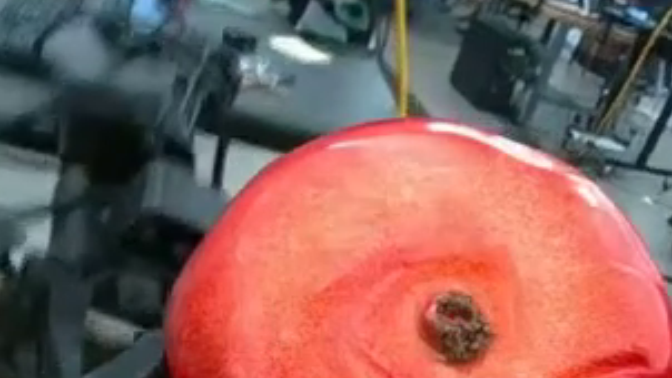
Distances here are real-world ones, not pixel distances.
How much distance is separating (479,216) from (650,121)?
5.292m

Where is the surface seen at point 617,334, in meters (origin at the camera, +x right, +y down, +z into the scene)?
(0.034, 0.018, 0.085)

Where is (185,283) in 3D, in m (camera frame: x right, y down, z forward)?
(-0.020, 0.013, 0.099)

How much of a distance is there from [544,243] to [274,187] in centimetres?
3.6

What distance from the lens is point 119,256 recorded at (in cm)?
37.0

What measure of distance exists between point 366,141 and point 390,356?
0.030m

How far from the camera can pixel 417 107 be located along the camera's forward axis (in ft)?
15.623

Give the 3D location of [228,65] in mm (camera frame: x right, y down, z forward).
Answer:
(-101, -116, 695)

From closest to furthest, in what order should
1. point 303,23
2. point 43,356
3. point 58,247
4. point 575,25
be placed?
point 43,356, point 58,247, point 303,23, point 575,25

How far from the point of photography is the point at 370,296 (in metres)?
0.086

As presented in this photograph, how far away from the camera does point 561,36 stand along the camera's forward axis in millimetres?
5266

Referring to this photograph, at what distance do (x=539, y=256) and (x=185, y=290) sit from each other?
4.7 cm

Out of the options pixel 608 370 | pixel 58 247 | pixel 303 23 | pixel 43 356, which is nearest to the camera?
pixel 608 370

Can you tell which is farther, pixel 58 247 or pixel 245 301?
pixel 58 247

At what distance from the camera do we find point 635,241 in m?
0.094

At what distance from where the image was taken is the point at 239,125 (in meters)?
0.859

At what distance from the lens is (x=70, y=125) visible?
39.5cm

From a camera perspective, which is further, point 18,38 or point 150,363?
point 18,38

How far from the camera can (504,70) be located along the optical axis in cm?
525.4

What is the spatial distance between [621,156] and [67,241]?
492.6cm

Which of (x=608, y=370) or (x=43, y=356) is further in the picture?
(x=43, y=356)

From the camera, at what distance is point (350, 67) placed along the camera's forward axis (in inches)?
46.15

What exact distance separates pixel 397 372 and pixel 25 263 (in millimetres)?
289
